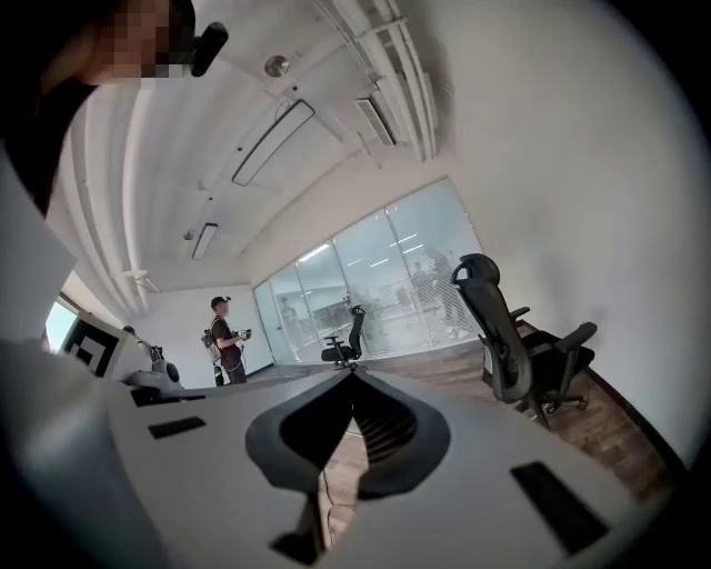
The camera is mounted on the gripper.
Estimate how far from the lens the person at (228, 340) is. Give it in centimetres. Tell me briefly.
The person at (228, 340) appears at a camera distance of 180.9 centimetres.
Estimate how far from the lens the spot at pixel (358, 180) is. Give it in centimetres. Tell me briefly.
The spot at pixel (358, 180) appears at a camera distance of 276.4 centimetres.
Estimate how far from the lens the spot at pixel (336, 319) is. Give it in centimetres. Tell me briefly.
The spot at pixel (336, 319) appears at a camera distance of 322.2 centimetres.
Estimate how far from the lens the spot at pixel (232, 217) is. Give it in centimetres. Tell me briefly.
The spot at pixel (232, 217) appears at a camera distance of 283.2 centimetres.
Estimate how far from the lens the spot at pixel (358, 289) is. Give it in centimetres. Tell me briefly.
The spot at pixel (358, 289) appears at a camera distance of 296.8 centimetres.
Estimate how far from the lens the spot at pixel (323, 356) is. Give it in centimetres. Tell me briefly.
The spot at pixel (323, 356) appears at a camera distance of 245.6 centimetres.
